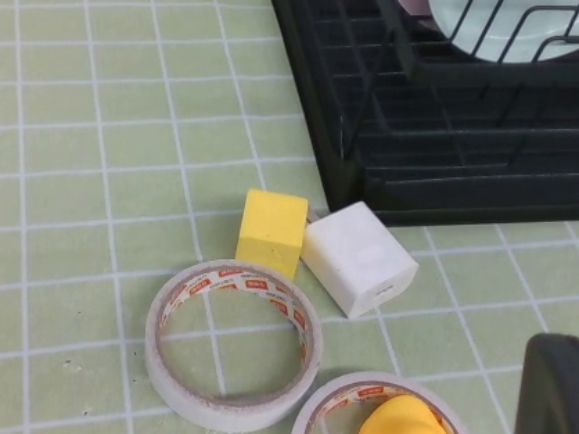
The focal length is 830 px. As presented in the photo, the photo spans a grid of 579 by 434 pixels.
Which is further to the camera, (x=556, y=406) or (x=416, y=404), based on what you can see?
(x=416, y=404)

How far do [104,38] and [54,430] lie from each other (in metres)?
0.30

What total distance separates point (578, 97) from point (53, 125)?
38.6cm

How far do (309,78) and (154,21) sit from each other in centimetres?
13.4

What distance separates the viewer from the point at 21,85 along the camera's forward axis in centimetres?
55.9

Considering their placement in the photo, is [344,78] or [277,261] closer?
[277,261]

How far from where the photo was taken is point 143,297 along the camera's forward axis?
0.47 m

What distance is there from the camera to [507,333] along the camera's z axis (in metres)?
0.50

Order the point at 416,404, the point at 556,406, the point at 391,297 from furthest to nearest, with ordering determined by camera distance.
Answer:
the point at 391,297
the point at 416,404
the point at 556,406

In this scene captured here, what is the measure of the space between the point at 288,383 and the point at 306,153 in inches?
6.83

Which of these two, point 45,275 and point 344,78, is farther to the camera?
point 344,78

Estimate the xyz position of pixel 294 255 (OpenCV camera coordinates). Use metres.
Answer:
(0.003, 0.022, 0.472)

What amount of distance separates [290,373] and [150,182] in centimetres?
15.4

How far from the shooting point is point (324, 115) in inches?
22.01

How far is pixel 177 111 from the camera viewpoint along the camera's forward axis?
22.35 inches

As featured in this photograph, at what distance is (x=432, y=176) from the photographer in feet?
1.74

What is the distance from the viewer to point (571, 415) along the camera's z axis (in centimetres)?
9.1

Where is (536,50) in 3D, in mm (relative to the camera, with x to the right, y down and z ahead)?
(188, -127, 642)

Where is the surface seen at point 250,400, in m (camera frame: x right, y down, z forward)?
(-0.021, 0.095, 0.440)

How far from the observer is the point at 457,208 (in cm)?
53.2

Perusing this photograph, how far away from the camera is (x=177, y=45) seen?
612mm

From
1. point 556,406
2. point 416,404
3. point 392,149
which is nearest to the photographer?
point 556,406

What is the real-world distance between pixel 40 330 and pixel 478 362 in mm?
242
